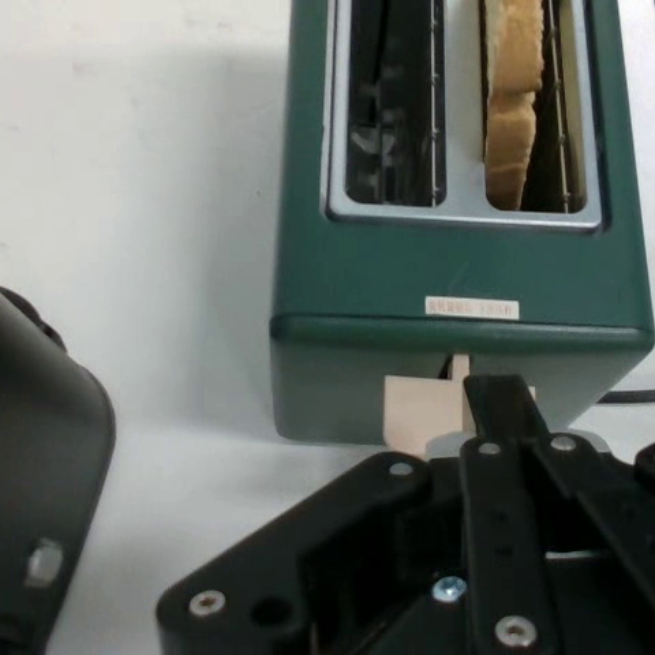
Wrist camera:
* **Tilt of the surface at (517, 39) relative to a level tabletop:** 58 degrees
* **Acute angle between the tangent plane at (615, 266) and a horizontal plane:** 3 degrees
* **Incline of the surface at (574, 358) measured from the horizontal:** 86 degrees
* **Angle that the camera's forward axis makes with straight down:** 22 degrees
